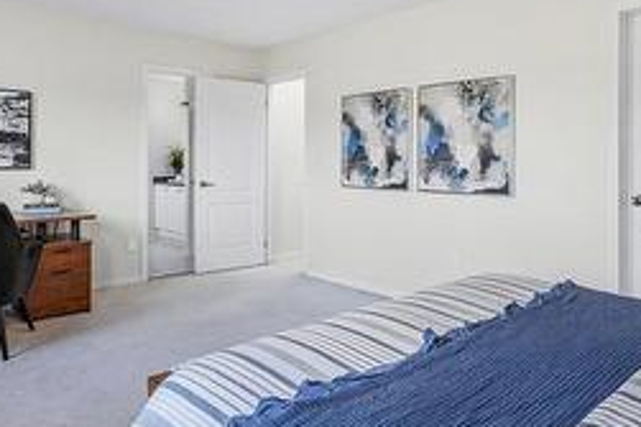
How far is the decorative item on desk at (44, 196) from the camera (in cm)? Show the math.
Edges: (21, 196), (62, 196)
True size ≈ 31.4 cm
Size in the image = 62 - 21 = 41 px
Focal length ≈ 530 px
Depth = focal length · true size / size in the image = 530 · 31.4 / 41 = 405.9 cm
